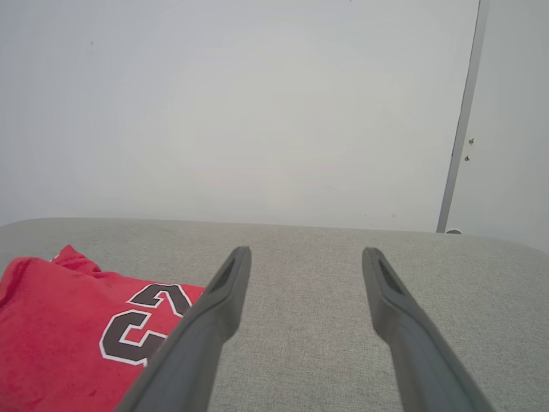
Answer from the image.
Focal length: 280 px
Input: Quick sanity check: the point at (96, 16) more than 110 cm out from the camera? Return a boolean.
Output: false
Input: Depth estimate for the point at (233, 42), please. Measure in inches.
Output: 22 in
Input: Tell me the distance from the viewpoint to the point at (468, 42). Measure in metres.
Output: 0.47 m
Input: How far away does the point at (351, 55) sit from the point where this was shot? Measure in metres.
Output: 0.52 m
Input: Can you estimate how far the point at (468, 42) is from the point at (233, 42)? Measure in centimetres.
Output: 45 cm
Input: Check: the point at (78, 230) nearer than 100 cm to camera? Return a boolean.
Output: true
